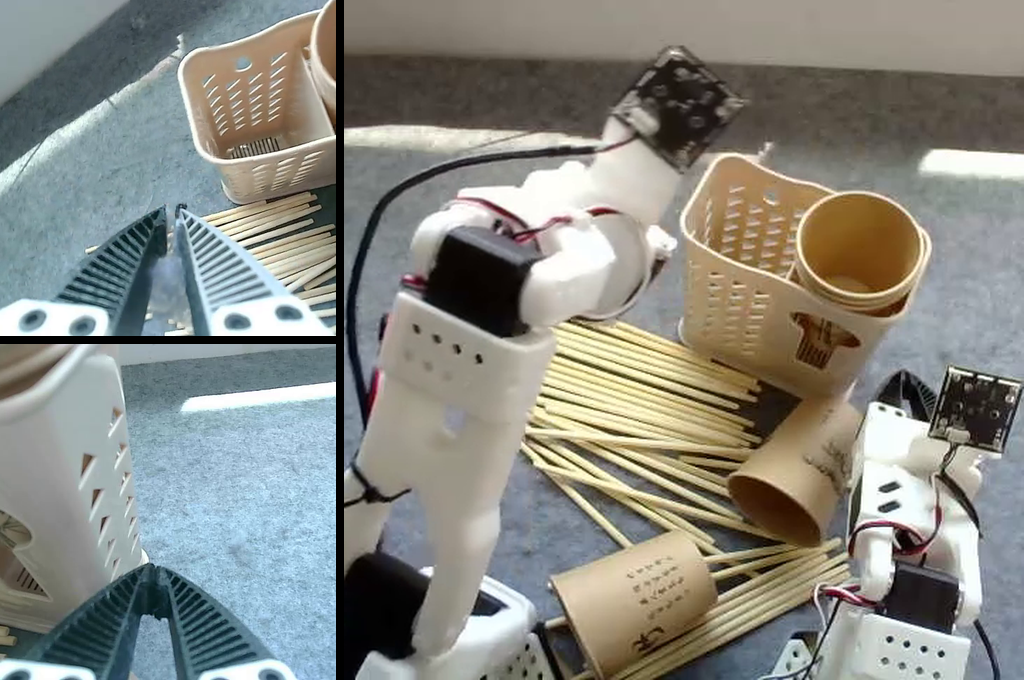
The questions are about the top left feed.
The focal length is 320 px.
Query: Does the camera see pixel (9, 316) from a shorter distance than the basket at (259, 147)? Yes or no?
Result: Yes
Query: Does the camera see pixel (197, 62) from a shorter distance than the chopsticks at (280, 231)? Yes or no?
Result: Yes
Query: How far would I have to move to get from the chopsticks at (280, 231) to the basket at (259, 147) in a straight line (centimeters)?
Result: The distance is about 8.3 cm.
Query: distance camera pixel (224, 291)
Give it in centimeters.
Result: I'd estimate 8.6 cm.
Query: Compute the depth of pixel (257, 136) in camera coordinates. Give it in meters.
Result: It's 0.307 m away.
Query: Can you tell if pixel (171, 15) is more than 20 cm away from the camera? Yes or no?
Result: Yes
